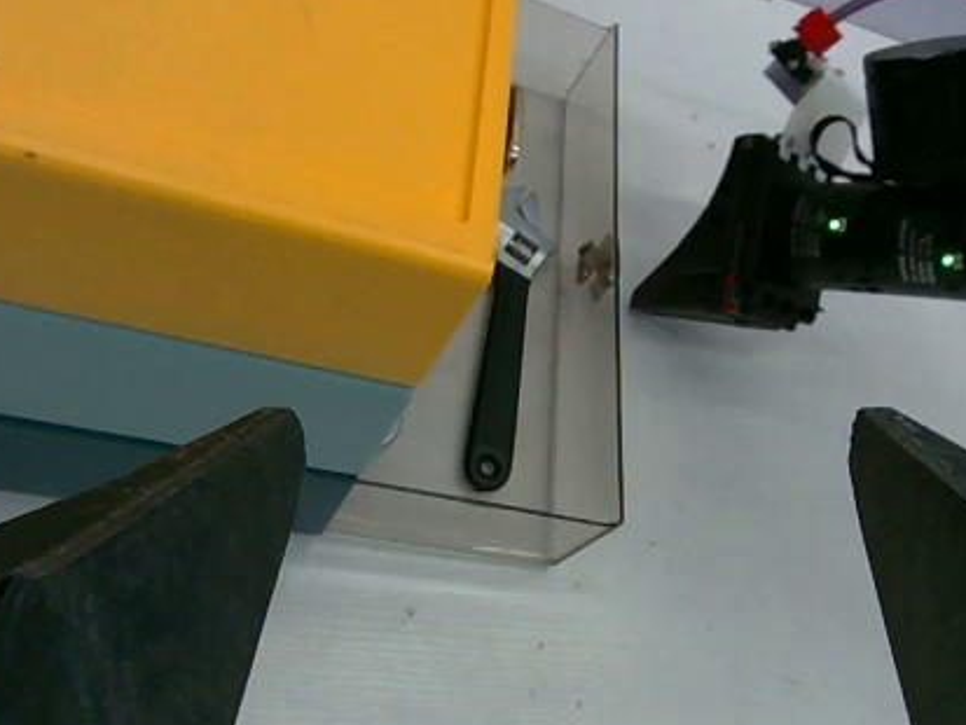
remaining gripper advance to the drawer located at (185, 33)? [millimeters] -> I'd say 120 millimeters.
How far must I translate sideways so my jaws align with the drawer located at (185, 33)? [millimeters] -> About 101 millimeters left, I think.
